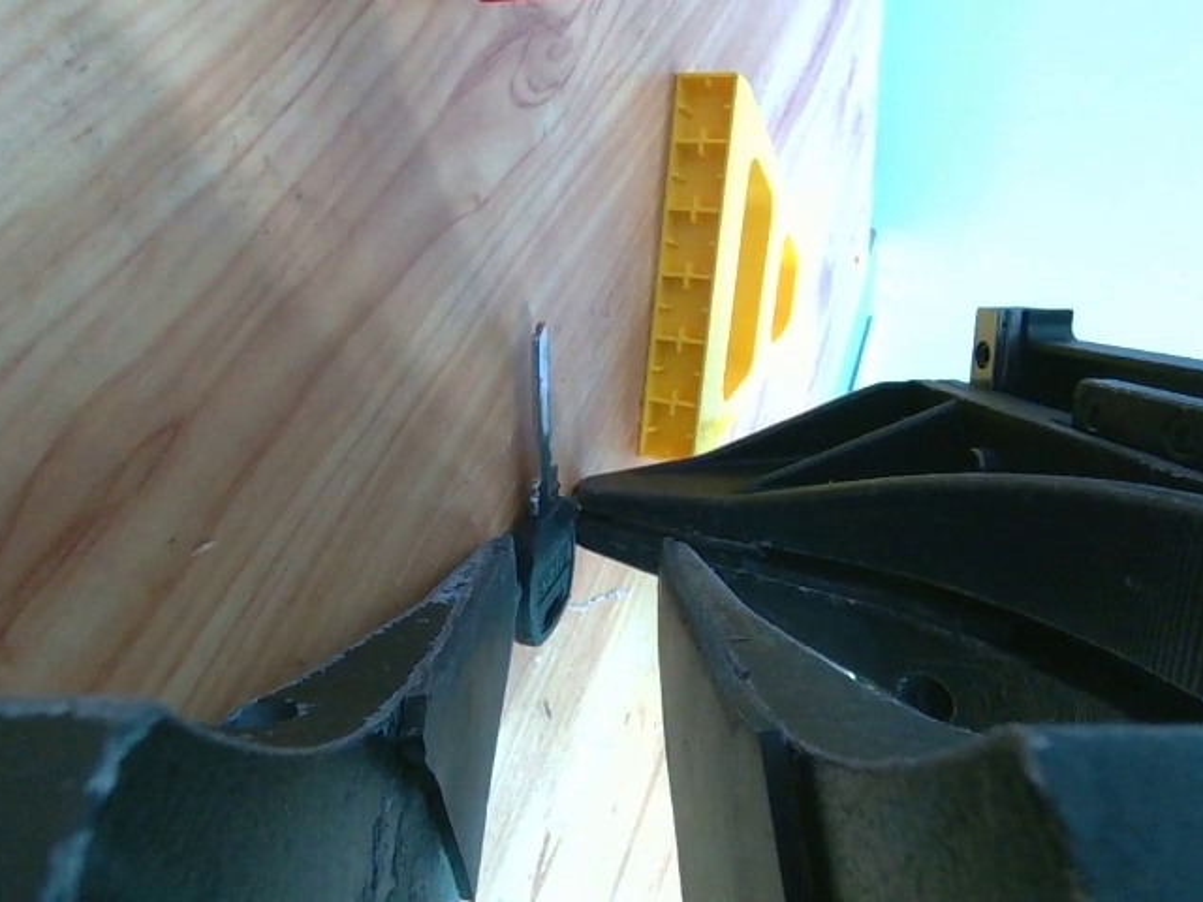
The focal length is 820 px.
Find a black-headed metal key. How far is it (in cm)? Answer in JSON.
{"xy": [547, 525], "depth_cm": 16.3}
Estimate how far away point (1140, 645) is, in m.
0.102
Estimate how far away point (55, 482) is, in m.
0.073
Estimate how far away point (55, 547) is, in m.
0.074
